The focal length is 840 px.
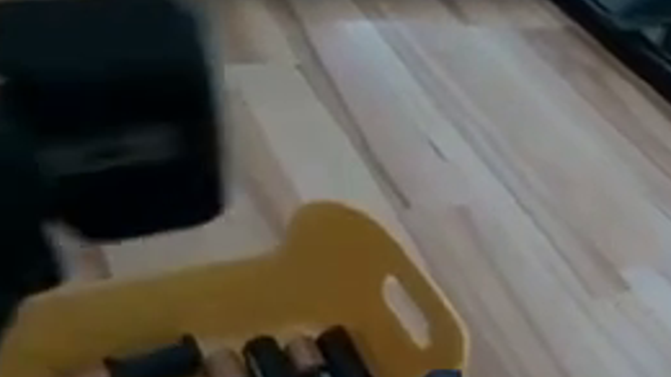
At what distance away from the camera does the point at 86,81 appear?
0.17 metres

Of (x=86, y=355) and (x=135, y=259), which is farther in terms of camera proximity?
(x=135, y=259)

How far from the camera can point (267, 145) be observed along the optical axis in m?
0.46

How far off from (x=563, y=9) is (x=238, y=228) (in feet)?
1.30

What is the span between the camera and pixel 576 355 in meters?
0.36

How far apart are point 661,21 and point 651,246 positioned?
27.2cm

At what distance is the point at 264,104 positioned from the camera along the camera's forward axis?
19.46 inches

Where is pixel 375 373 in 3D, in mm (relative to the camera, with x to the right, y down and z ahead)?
(15, 69, 317)

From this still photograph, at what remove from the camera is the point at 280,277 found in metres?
0.33

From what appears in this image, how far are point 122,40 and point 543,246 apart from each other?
28.9 centimetres

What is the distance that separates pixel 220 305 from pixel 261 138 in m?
0.16

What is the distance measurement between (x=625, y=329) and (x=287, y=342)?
0.16 metres

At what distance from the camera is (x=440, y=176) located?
46.0cm

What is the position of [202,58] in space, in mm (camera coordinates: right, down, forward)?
(-26, -26, 183)

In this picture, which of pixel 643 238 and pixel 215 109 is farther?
pixel 643 238

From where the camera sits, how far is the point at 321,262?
0.33 metres

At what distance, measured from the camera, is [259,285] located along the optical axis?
13.06 inches

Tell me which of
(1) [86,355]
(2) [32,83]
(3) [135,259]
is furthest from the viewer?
(3) [135,259]

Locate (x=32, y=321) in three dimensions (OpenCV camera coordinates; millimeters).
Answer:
(-98, 45, 299)

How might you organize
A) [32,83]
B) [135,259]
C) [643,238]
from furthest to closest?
[643,238] → [135,259] → [32,83]

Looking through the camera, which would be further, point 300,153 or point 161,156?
point 300,153

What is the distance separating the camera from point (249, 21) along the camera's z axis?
1.892 ft

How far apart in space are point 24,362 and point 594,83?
42.1 cm
